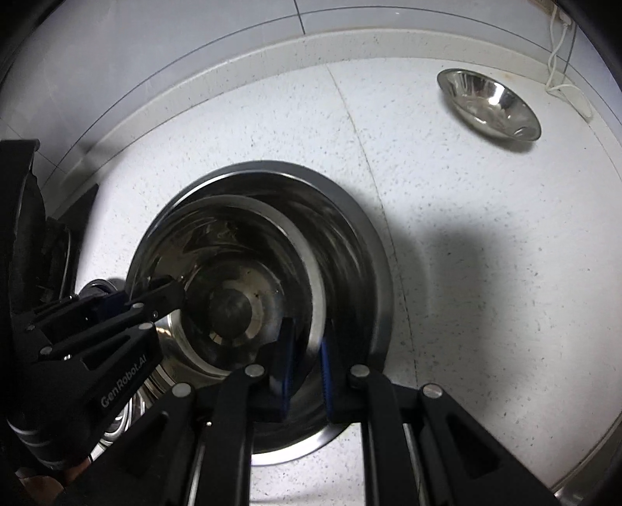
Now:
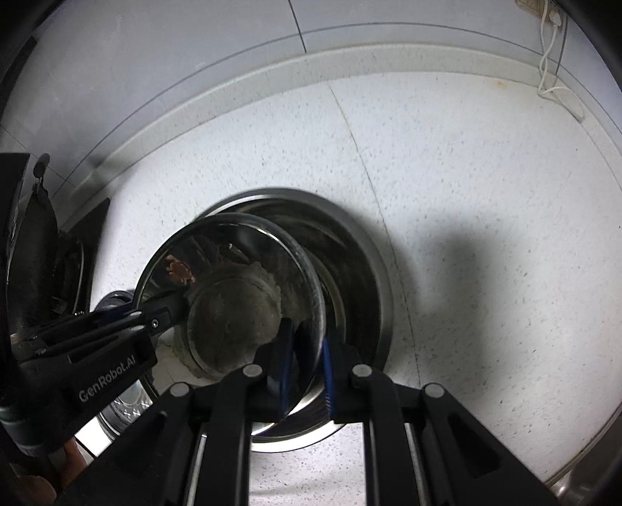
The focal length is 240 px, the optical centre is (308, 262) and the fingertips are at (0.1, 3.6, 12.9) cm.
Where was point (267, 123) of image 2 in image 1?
[260, 104]
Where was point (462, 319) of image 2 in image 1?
[467, 322]
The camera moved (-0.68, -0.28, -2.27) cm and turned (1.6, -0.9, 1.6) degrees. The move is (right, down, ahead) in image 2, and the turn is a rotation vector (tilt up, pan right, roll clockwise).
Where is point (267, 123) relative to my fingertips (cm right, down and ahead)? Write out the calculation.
Match in image 1: (260, 104)
Lens distortion: too large to triangulate
Estimated depth: about 26.6 cm
Right of the camera: about -5.2 cm
Down from the camera: about -17.7 cm
Offset = (right, down, depth) - fingertips = (-5.2, -17.7, 26.6) - (0.1, 3.6, 12.9) = (-5.3, -21.3, 13.7) cm
Between the fingers? no
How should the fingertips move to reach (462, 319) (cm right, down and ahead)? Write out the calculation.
Match in image 1: (467, 322)
Lens distortion: too large to triangulate
Estimated depth: about 15.1 cm
Right of the camera: about 11.7 cm
Down from the camera: about 4.3 cm
Offset = (right, down, depth) - fingertips = (11.7, 4.3, 15.1) - (0.1, 3.6, 12.9) = (11.6, 0.7, 2.2) cm
Between the fingers? no
